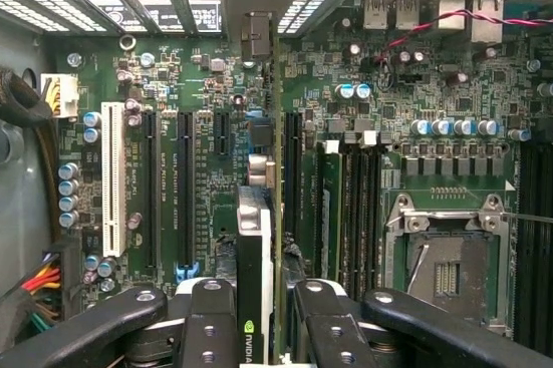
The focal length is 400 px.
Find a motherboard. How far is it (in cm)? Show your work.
Location: (402, 138)
Opposite edges: (63, 163), (517, 182)
Size in pixels = √((517 - 63)² + (182 - 163)²) = 454 px
Real size ≈ 27.2 cm
Distance from the camera = focal length × real size / size in pixels = 400 × 27.2 / 454 = 24.0 cm
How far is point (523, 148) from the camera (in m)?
0.235
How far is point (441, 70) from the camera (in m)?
0.232
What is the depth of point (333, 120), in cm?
23.0
